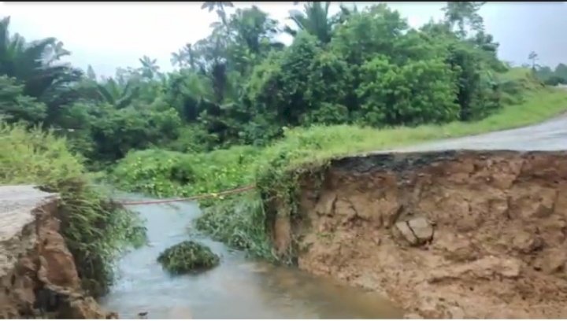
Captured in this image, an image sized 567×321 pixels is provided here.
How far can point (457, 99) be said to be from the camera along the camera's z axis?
12797 millimetres

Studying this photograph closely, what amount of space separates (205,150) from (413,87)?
5897 millimetres

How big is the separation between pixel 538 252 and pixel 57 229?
4.74m

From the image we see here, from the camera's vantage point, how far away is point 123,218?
714 centimetres

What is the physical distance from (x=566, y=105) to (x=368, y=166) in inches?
247

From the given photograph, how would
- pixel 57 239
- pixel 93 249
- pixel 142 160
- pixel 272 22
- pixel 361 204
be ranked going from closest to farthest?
1. pixel 57 239
2. pixel 93 249
3. pixel 361 204
4. pixel 142 160
5. pixel 272 22

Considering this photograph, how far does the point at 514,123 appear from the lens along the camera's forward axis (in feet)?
35.3

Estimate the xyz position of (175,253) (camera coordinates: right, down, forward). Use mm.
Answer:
(-1521, 1311, 8469)

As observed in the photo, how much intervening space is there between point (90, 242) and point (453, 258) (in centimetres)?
389

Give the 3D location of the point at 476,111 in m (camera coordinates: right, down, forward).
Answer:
(4.13, -1.05, 12.89)

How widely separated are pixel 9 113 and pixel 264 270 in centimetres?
510

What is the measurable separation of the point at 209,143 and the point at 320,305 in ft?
31.4

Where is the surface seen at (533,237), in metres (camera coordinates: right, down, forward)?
(2.61, 0.81, 6.29)

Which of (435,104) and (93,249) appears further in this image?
(435,104)

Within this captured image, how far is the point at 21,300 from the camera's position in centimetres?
376

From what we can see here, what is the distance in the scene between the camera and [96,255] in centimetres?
644

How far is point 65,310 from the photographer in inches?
168

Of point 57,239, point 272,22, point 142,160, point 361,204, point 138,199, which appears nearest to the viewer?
point 57,239

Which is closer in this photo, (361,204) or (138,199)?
(361,204)

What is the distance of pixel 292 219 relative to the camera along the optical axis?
8398 millimetres

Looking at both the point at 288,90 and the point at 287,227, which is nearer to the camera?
the point at 287,227

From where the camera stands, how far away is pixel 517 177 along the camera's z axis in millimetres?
6461

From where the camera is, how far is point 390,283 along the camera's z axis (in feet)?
23.0
